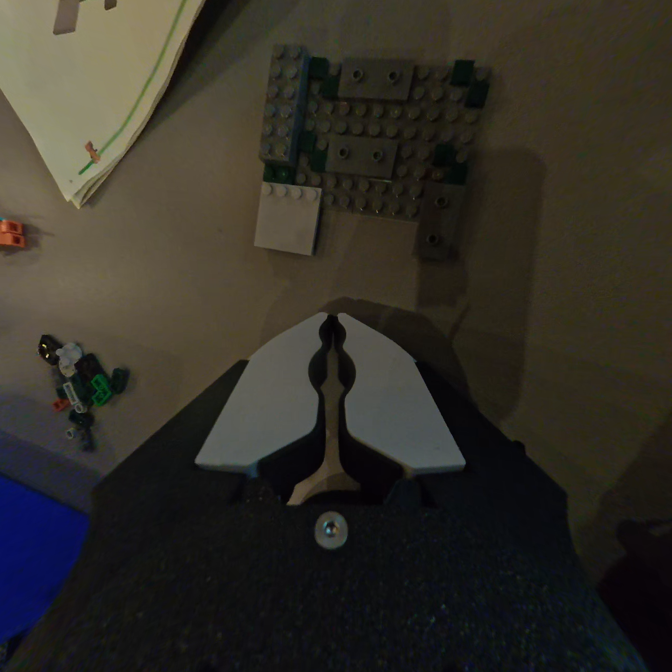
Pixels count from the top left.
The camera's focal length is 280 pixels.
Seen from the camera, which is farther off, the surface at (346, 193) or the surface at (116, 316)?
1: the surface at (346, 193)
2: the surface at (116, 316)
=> 2
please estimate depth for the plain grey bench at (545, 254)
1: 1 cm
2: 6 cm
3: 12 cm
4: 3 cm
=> 3
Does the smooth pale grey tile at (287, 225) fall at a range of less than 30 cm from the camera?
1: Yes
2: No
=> 1
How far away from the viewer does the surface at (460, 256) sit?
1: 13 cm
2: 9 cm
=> 1
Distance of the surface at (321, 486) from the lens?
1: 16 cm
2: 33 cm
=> 1
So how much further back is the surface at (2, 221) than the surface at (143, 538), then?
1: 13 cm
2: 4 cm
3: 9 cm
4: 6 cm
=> 1
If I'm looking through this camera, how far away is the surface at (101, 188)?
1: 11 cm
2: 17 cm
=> 2
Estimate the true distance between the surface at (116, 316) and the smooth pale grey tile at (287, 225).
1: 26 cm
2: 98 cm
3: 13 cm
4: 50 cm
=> 3
